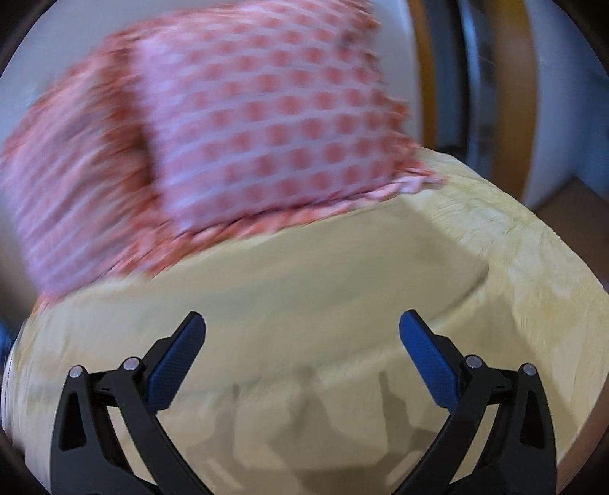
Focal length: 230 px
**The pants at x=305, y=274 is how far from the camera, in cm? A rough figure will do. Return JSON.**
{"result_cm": 25}

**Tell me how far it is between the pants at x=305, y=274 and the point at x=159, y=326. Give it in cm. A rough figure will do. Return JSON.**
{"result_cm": 19}

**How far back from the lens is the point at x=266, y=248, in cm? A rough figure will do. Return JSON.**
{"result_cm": 30}

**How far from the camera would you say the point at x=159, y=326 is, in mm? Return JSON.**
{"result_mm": 230}

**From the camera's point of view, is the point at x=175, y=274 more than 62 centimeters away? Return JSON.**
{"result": false}

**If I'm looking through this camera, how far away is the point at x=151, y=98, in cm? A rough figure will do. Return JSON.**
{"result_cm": 24}

